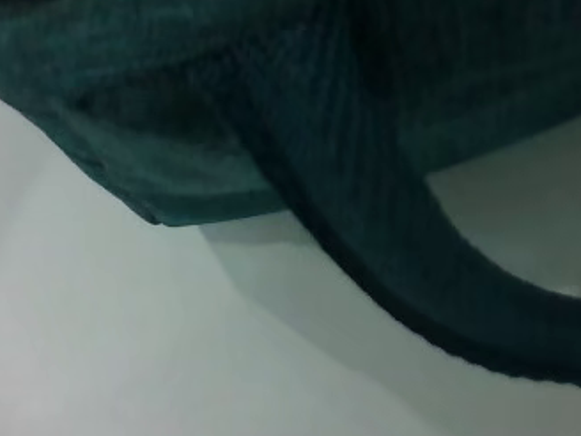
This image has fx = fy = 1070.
> Is the separation between the spot at (461, 422) and the camera under 4.8 inches? True or false?
false
> Tell me if the spot at (54, 401) is beyond 8 inches from the camera. True or false?
true
> depth of the spot at (85, 419)
Say it as you would aloud.
eleven inches
> 5 inches: is the spot at (98, 408) farther than that from the camera? True or false?
true
> Depth to the spot at (512, 213), please. Say it as you would aloud.
ten inches
